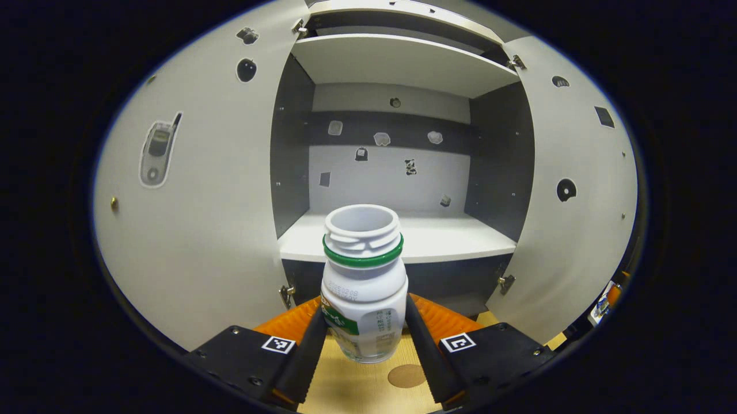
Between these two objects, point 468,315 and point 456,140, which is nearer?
point 468,315

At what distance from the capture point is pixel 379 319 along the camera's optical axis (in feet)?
0.26

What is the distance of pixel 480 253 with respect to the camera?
28.4 cm

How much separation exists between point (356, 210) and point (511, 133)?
0.44 meters

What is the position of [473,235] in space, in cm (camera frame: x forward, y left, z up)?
(35.8, -23.5, -6.3)

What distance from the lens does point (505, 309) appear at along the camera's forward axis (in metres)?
0.26

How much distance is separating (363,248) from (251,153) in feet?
0.66

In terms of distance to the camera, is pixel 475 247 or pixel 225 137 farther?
pixel 475 247

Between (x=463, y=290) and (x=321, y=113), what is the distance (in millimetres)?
672

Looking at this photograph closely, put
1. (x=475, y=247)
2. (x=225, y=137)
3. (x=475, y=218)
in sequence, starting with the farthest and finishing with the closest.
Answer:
(x=475, y=218) > (x=475, y=247) > (x=225, y=137)

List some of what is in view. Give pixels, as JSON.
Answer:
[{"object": "cabinet", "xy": [403, 236]}]

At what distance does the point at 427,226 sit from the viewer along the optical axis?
1.362 feet

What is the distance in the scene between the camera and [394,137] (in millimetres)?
484

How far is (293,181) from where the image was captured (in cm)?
38.4

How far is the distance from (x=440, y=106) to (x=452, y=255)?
1.616ft

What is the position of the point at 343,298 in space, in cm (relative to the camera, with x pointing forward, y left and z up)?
(7.6, 1.1, -4.6)

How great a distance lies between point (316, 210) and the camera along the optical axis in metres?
0.53

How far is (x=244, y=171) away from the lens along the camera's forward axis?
0.17 meters
